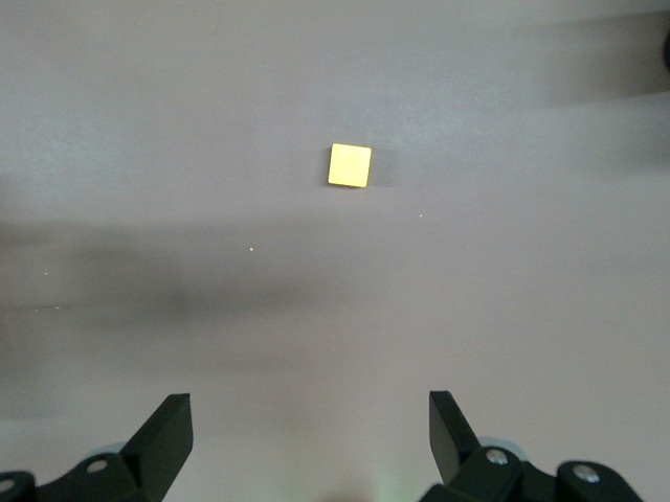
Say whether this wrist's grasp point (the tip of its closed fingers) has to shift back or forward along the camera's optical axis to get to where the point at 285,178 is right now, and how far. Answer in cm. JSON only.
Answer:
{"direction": "forward", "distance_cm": 40.1}

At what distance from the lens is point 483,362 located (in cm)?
61.7

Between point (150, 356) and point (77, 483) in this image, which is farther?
point (150, 356)

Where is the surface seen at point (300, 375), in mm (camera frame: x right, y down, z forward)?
(-57, 192, 629)

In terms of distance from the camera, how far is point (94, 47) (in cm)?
53.2

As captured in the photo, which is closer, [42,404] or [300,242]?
[300,242]

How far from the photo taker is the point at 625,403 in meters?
0.627

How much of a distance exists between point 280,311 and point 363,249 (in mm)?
156

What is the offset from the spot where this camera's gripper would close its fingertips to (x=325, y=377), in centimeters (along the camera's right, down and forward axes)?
(-0.9, 13.3, 46.4)

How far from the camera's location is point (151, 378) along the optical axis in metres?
0.635

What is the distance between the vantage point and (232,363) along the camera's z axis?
62.7 centimetres

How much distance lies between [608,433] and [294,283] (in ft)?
1.813

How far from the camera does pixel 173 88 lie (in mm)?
541

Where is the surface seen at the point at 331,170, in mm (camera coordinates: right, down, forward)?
(-8, -106, 524)

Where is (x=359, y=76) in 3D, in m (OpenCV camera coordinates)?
(0.029, -0.233, 0.533)

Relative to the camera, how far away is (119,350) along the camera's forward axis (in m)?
0.626

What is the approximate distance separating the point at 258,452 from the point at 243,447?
2.5 centimetres

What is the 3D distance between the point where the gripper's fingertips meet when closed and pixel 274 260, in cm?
43.6

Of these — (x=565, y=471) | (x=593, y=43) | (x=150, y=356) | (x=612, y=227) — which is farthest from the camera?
(x=150, y=356)

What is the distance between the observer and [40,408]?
0.651 metres

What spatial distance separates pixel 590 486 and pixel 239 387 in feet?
1.989

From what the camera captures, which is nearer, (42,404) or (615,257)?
(615,257)

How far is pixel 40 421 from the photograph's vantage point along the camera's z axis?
0.657m

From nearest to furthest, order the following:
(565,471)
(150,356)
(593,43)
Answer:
(565,471)
(593,43)
(150,356)

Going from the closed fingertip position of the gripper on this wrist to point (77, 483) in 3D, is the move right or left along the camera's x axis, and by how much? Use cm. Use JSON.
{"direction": "left", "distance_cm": 5.3}

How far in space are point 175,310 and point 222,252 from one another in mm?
118

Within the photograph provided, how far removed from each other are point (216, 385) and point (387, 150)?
0.443 m
